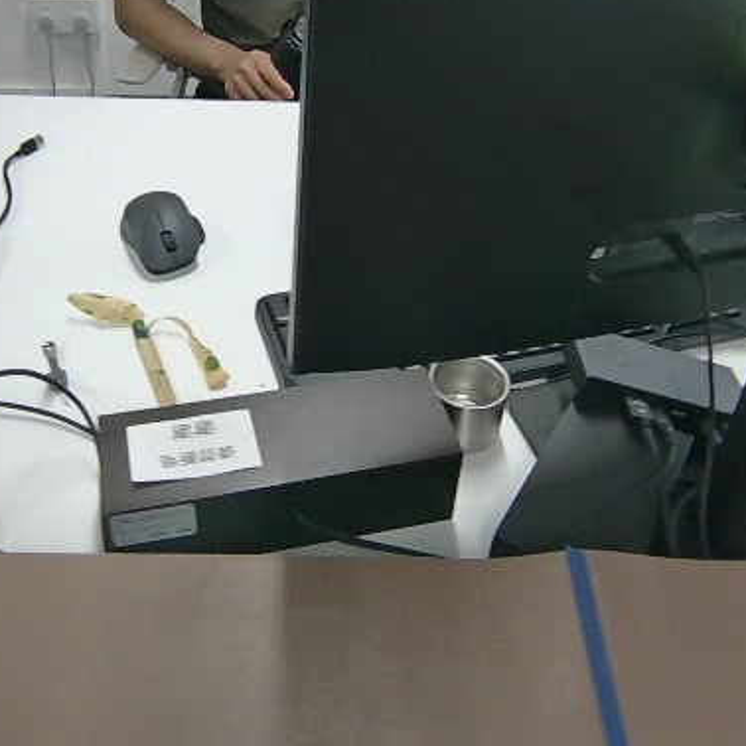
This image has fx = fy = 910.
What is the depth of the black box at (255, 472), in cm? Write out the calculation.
Actual size ≈ 22.4 cm
Opposite edges: (101, 497), (456, 440)
Size in the image = √((456 − 101)² + (497 − 440)²) = 360 px
Depth = focal length × actual size ÷ size in the image = 910 × 22.4 ÷ 360 = 56.6 cm
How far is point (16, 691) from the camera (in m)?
0.42
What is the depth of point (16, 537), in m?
0.60
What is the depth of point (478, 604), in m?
0.46
